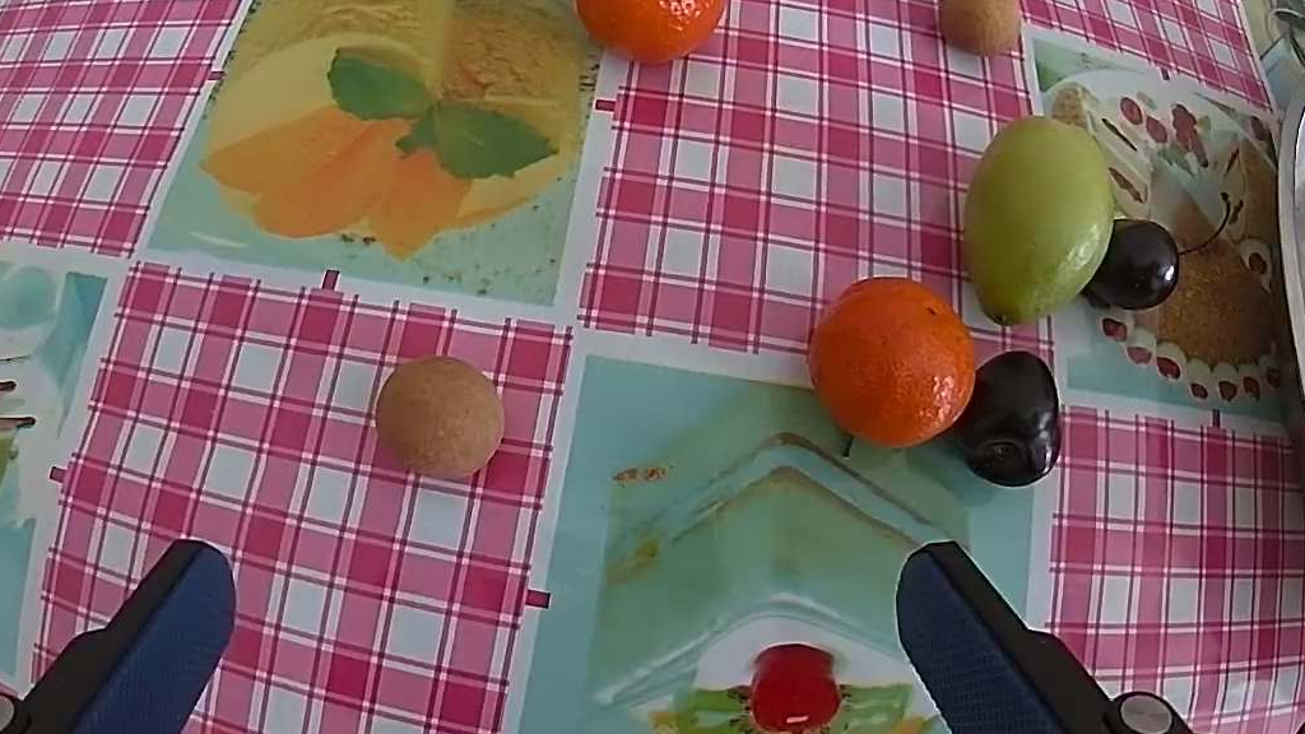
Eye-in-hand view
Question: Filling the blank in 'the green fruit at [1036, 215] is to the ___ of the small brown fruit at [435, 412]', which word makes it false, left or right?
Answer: Left.

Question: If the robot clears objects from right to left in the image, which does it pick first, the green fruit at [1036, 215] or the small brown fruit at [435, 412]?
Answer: The green fruit.

